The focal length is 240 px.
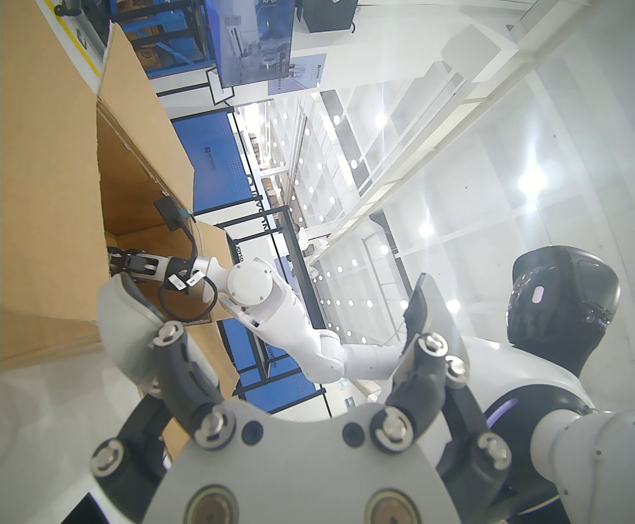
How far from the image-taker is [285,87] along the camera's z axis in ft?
11.092

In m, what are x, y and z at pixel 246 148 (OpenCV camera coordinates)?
(-0.870, -1.812, 3.604)

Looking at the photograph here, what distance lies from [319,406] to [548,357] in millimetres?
3421

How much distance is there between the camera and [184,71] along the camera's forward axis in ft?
8.661

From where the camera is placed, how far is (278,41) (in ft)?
7.396

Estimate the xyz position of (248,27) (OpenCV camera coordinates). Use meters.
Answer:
(-0.501, -2.188, 2.043)

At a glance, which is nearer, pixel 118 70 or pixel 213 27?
pixel 118 70

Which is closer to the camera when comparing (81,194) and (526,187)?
(81,194)

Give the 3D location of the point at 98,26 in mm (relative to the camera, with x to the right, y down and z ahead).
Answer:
(-1702, -1995, 1706)

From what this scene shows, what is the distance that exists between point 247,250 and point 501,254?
4989 millimetres

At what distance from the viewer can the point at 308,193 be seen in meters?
6.234

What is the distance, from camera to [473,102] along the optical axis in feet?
13.874

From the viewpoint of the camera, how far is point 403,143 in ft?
15.726

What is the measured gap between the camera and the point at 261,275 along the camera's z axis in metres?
0.392

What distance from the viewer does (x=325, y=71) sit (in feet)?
10.963

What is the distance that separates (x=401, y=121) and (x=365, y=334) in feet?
17.696

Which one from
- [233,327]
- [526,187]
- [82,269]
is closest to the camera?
[82,269]

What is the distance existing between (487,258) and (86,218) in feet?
20.397

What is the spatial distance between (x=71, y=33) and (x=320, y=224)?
5.575 meters

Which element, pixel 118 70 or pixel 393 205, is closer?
pixel 118 70

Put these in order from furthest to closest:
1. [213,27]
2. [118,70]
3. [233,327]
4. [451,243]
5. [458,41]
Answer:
[451,243]
[458,41]
[233,327]
[213,27]
[118,70]

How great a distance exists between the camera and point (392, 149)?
194.29 inches

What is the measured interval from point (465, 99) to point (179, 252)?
18.290ft
